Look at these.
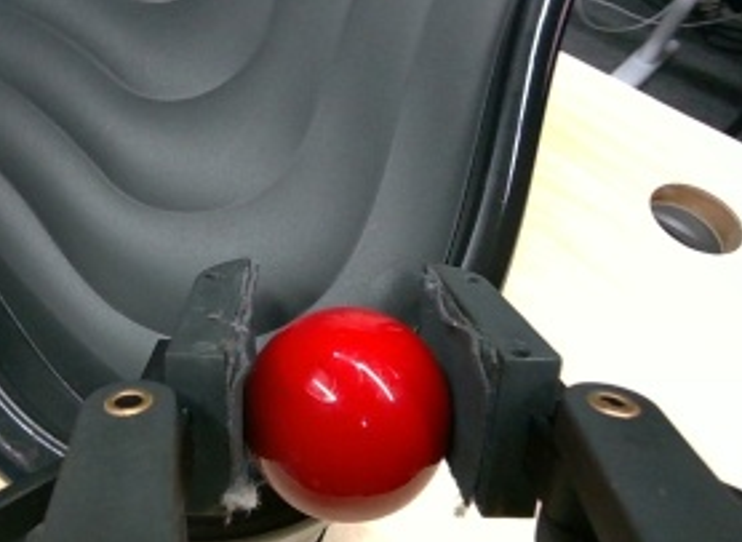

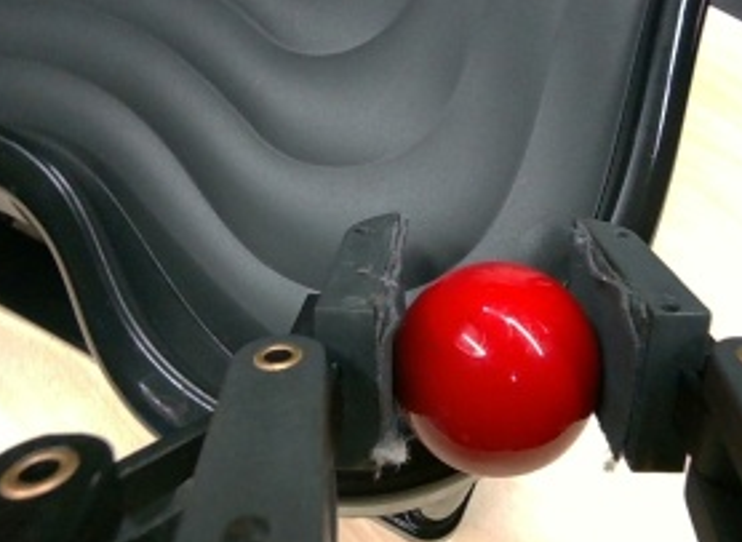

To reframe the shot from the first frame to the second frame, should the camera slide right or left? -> left
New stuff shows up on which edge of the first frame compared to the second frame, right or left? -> right
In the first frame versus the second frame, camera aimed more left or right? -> right
